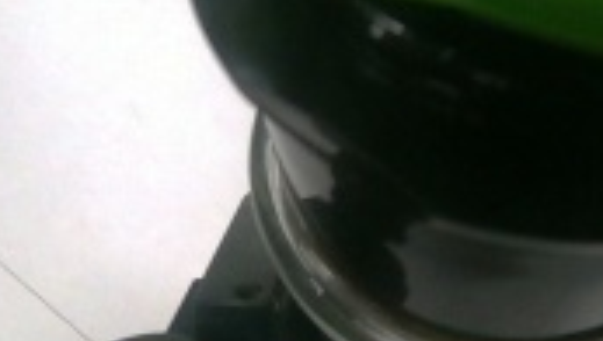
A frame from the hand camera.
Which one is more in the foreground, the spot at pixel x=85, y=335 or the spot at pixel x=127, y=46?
spot at pixel x=85, y=335

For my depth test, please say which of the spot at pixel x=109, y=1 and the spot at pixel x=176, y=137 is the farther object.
spot at pixel x=109, y=1

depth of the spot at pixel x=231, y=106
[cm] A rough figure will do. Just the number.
21

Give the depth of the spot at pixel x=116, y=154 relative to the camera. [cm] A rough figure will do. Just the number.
21

